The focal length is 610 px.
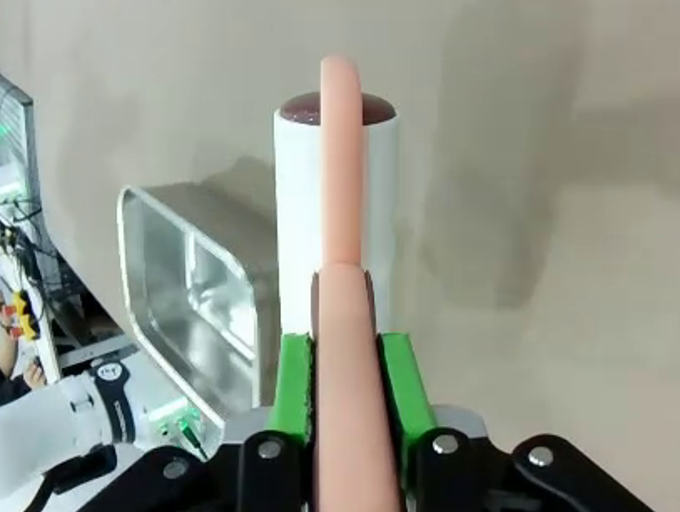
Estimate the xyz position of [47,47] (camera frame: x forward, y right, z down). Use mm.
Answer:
(699, -388, -267)

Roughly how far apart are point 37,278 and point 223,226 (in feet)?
5.571

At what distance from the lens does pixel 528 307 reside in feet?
0.814

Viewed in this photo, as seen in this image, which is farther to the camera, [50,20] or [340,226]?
[50,20]

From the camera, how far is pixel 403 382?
127 mm

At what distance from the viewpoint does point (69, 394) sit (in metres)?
0.791

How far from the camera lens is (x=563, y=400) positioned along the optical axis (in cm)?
24.3

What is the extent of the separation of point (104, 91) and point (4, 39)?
1.764 m

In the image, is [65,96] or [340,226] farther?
[65,96]

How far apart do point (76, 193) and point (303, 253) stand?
607mm

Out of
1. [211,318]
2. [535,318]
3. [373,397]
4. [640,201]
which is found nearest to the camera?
[373,397]

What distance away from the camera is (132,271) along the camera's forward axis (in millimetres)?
449

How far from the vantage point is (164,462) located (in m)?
0.103

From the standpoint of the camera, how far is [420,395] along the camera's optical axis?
123mm

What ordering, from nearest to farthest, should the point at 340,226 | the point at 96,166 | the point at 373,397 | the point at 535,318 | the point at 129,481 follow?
the point at 129,481 → the point at 373,397 → the point at 340,226 → the point at 535,318 → the point at 96,166

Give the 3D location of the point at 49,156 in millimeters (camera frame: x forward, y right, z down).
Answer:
(781, -413, -135)

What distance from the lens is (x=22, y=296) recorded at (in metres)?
1.921

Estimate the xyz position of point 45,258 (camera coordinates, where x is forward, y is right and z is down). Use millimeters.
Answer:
(1769, -934, 18)

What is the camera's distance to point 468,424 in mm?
117

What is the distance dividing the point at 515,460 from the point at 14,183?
1.918 meters

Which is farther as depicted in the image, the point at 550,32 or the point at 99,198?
the point at 99,198

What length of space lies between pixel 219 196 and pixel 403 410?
1.048ft

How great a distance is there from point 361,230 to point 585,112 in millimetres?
103
